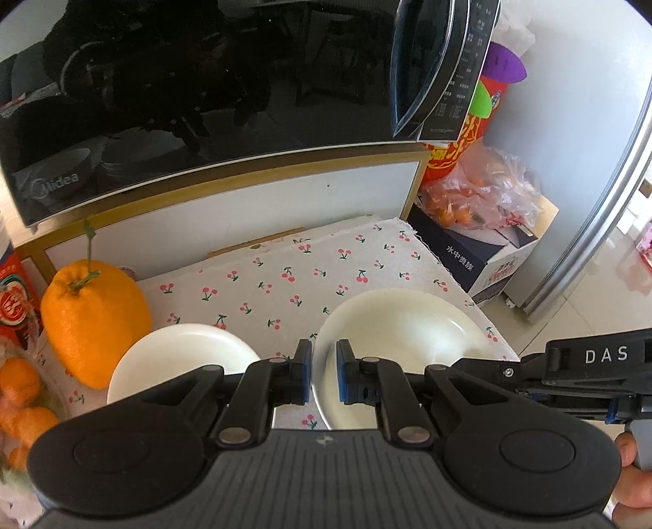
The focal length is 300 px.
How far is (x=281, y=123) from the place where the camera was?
0.700 feet

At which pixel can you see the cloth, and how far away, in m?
(285,277), 0.296 m

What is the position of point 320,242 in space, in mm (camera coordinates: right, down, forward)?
(-4, -37, 335)

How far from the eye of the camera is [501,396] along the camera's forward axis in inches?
2.78

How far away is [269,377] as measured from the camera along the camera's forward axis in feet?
0.29

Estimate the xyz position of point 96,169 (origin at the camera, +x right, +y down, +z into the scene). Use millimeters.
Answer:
(-152, -71, 152)

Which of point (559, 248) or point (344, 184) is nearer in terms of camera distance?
point (344, 184)

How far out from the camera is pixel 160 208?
0.25 m

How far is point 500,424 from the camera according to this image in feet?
0.19

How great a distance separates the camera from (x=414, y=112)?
25.5 cm

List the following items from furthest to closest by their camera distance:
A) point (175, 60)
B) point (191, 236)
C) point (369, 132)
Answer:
point (191, 236)
point (369, 132)
point (175, 60)

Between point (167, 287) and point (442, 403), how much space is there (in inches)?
10.48

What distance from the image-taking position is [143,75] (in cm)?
13.2

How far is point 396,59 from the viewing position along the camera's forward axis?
0.22 meters

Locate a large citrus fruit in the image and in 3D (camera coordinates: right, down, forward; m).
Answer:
[94, 322], at (-0.147, 0.030, 0.153)

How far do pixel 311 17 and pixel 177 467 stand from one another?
0.25 metres

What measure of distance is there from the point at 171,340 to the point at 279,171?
192 mm

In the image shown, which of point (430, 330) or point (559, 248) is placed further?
point (559, 248)

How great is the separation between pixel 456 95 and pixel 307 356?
0.30 m
